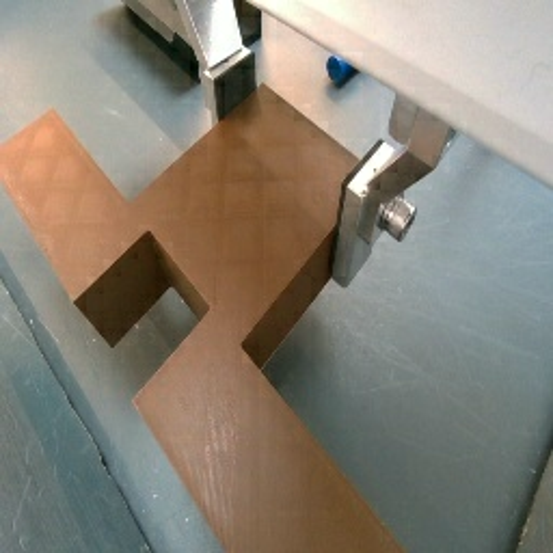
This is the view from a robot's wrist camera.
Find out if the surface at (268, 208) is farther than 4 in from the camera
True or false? true
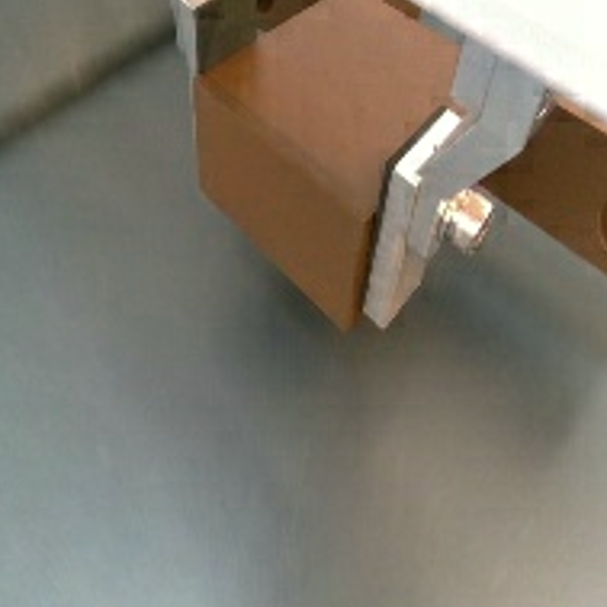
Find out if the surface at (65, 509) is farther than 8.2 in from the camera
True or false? false
